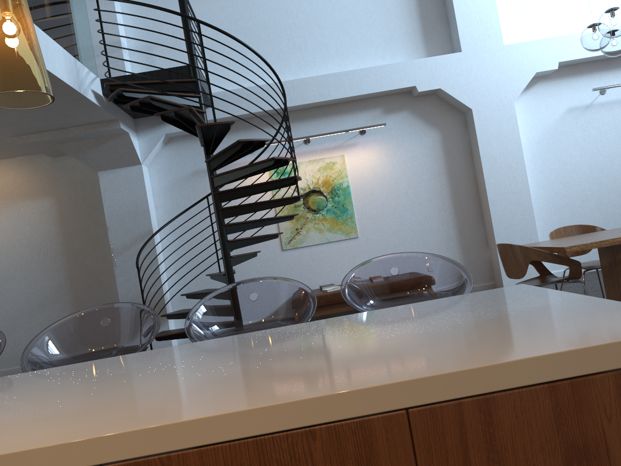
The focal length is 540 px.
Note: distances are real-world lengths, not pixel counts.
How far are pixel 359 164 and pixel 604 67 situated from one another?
3852mm

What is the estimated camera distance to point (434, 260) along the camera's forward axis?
7.68ft

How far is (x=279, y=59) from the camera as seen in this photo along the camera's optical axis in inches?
303

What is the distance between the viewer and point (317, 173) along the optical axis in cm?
766

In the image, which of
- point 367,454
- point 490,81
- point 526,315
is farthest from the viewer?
point 490,81

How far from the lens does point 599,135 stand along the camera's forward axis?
25.6 feet

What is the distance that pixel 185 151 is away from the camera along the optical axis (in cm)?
762

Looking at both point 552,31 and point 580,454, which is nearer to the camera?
point 580,454

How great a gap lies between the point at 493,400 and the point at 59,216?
7645 mm

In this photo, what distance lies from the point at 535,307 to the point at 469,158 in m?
6.66

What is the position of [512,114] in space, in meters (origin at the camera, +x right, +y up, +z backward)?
(2.81, 1.65, -7.47)

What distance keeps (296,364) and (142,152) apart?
6608 mm

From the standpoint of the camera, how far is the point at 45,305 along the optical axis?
7526 millimetres

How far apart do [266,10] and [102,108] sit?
297cm

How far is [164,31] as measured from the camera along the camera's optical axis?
765 centimetres

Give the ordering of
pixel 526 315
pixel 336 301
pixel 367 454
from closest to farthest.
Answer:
pixel 367 454 → pixel 526 315 → pixel 336 301

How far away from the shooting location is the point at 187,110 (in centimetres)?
523

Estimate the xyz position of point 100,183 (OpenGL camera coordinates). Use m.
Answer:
(-2.84, 0.67, -7.29)

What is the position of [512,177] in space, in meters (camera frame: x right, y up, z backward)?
(2.79, 0.77, -7.45)

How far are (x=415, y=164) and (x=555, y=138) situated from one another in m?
2.08

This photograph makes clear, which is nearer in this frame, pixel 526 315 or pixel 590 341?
pixel 590 341

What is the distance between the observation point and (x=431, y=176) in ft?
25.3

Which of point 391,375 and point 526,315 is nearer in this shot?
point 391,375
